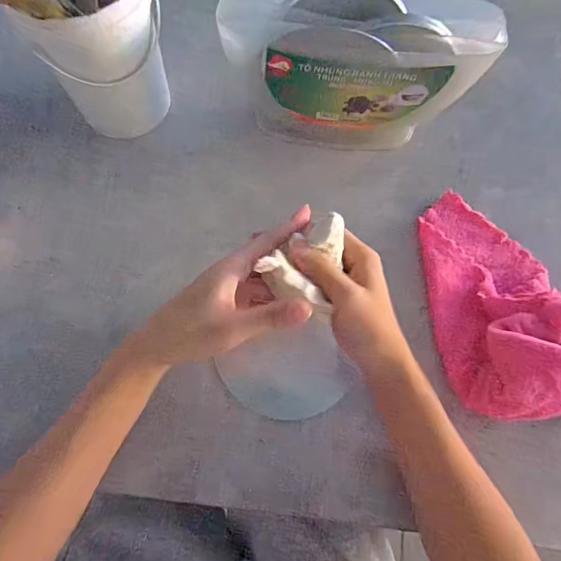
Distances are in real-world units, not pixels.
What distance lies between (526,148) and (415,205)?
138mm

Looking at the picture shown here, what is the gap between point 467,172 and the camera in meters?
0.419

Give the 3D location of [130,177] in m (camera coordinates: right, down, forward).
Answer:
(-0.155, -0.107, 0.393)

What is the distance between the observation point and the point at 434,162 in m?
0.416

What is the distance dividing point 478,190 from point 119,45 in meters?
0.366

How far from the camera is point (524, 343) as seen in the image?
0.321 metres

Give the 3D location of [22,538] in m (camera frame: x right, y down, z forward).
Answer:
(-0.163, 0.162, 0.244)

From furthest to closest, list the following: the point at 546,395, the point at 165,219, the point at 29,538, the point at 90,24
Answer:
the point at 165,219, the point at 546,395, the point at 90,24, the point at 29,538

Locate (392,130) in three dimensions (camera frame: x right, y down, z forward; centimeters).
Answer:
(11.9, -16.0, 42.1)

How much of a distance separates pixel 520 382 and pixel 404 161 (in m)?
0.235

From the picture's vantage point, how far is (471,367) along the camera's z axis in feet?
1.125

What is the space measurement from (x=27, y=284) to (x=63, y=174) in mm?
116

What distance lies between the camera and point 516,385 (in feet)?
1.068

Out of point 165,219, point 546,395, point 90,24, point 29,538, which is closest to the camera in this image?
point 29,538

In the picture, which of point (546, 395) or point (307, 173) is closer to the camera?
point (546, 395)

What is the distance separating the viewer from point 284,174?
40.8cm

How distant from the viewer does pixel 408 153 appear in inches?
16.50

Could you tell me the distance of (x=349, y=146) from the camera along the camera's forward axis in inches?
16.62

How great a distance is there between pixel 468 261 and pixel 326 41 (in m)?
0.230

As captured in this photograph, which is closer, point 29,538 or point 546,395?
point 29,538

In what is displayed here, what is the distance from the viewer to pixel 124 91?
372 mm

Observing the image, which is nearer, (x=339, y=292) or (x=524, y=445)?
(x=339, y=292)

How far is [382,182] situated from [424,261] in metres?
0.099
